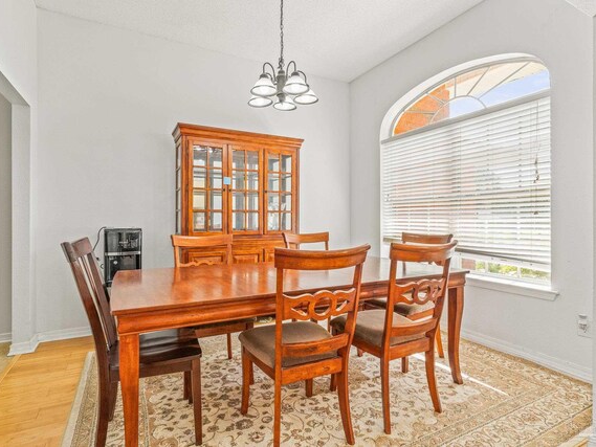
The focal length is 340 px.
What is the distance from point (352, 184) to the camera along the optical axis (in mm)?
4737

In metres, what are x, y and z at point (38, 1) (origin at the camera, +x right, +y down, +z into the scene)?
(-2.31, -1.97, 2.95)

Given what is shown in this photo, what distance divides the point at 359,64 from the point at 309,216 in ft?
6.51

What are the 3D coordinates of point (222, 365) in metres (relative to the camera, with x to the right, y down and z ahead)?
(-0.57, 1.08, 2.54)

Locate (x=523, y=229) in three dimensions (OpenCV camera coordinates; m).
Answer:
(1.84, 0.05, 2.81)

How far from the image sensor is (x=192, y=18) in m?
3.20

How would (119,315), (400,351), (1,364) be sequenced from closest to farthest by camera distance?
1. (119,315)
2. (400,351)
3. (1,364)

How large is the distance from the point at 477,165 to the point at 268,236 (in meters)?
2.14

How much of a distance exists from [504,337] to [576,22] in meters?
2.41

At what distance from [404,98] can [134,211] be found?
3229mm

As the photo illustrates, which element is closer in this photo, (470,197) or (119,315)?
(119,315)

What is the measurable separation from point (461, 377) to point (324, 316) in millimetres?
1358

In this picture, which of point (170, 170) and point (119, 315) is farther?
point (170, 170)

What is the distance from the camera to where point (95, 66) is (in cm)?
328

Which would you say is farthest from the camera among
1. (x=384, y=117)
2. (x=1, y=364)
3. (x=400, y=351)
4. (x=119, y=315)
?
(x=384, y=117)

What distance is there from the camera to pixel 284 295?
1560mm

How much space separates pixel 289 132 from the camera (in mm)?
4308

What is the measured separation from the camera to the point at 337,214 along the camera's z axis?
467 cm

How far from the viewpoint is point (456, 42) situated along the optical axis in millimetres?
3270

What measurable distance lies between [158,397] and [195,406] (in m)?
0.62

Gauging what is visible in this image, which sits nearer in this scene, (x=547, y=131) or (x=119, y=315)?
(x=119, y=315)

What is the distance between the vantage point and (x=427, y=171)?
146 inches

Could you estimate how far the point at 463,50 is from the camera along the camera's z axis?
321 centimetres
